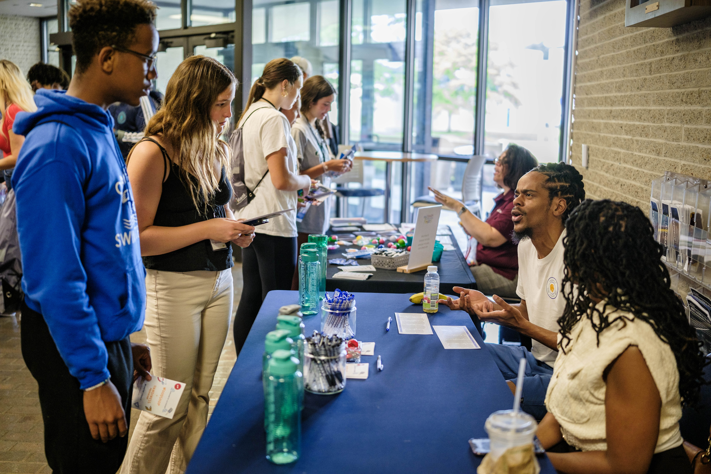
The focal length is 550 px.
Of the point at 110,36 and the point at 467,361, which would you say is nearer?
the point at 110,36

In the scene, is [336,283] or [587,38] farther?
[587,38]

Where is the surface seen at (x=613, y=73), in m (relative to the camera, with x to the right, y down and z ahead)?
(1.68, -1.06, 3.60)

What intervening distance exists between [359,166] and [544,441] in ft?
17.7

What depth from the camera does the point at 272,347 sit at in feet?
3.63

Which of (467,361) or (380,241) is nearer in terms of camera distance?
(467,361)

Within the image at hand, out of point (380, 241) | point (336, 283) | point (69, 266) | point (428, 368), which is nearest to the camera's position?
point (69, 266)

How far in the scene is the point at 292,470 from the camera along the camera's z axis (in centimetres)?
112

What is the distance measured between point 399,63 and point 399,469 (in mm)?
6777

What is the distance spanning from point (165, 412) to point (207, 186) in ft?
2.54

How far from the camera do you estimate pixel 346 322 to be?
1.81 m

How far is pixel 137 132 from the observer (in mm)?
5023

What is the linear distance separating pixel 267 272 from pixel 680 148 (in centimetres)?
207

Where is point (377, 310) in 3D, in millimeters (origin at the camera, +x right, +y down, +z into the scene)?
(85, 285, 2150)

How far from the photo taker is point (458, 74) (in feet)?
23.2

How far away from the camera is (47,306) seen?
114 centimetres

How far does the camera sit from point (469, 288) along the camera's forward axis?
258cm

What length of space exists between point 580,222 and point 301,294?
3.54ft

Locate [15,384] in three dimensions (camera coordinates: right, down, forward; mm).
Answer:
(-1940, 845, 3170)

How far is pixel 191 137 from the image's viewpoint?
1833 mm

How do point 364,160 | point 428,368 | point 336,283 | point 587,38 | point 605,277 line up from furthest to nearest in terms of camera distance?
point 364,160
point 587,38
point 336,283
point 428,368
point 605,277

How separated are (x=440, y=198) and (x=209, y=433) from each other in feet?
8.21

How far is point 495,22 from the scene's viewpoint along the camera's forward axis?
22.2ft
